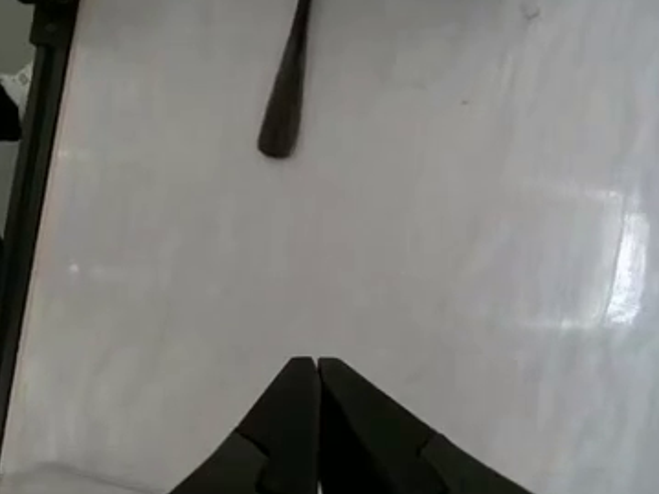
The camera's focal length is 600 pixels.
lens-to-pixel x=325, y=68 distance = 29.4 cm
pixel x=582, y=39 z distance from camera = 27.9 cm
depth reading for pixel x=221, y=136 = 29.7 cm
